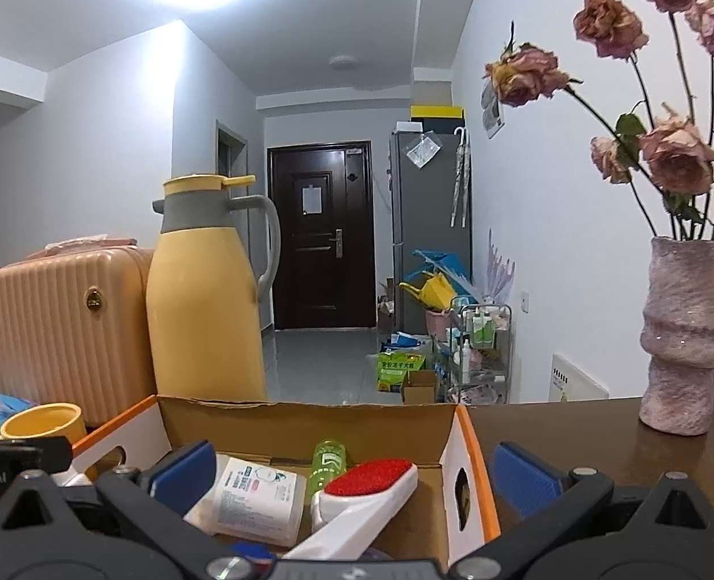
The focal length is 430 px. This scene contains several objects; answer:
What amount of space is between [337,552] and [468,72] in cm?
306.8

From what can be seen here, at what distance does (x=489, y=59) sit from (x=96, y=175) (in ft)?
8.692

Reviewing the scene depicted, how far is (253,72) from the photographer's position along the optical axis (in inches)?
144.33

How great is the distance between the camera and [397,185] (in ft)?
9.641

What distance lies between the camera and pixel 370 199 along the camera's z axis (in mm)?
4570

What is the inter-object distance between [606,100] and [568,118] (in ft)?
0.913

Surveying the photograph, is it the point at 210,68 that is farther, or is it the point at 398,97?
the point at 398,97

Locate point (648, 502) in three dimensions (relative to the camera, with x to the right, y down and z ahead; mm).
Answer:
(59, 40, 62)

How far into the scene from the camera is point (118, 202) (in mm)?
2571

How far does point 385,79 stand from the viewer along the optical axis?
13.170 feet

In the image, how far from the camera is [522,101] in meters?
0.346

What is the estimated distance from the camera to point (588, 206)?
1.115m

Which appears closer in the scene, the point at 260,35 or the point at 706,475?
the point at 706,475

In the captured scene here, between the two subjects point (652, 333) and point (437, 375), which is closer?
point (652, 333)

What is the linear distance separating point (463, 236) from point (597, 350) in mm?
1938

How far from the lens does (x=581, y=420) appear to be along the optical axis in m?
0.473

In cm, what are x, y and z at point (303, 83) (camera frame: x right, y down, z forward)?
(-54.9, -218.6, 407.0)
